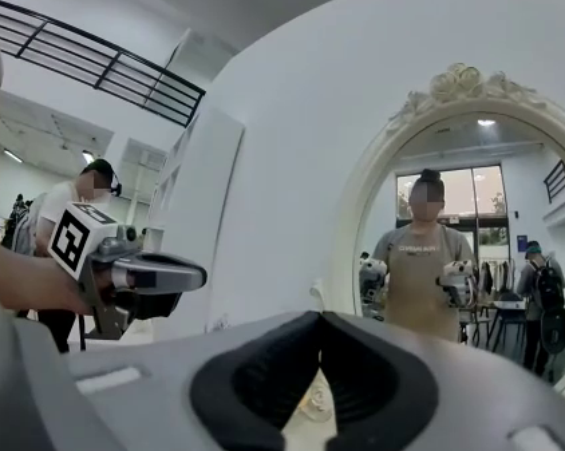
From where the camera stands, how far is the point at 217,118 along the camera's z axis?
3.468 ft

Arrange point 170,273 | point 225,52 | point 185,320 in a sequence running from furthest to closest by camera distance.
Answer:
point 225,52 → point 185,320 → point 170,273

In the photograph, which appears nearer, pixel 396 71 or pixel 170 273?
pixel 170 273

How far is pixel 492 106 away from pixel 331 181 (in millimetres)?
402

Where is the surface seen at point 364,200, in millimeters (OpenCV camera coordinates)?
(170, -52, 395)

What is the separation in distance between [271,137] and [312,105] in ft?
0.82

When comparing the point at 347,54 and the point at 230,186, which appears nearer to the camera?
the point at 347,54

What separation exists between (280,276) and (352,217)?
0.980 feet

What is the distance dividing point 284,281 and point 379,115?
52.1 centimetres

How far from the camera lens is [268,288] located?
24.96 inches

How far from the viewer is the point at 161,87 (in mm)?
2871

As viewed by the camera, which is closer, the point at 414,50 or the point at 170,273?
the point at 170,273

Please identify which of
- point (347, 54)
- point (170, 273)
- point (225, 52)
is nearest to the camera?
point (170, 273)

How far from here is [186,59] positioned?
10.712 feet

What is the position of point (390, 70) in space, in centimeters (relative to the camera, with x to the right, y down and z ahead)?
(29.0, -44.5, 42.8)

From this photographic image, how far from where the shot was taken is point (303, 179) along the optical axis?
0.61m

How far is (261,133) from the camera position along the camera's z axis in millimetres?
951

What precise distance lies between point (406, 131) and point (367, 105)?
20.5 centimetres

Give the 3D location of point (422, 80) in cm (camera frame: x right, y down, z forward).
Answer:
(32.8, -35.5, 34.8)

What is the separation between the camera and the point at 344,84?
0.56 metres

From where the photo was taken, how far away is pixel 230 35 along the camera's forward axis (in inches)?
125.26

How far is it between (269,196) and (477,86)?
67.5cm

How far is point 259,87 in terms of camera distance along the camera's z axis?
3.963 feet
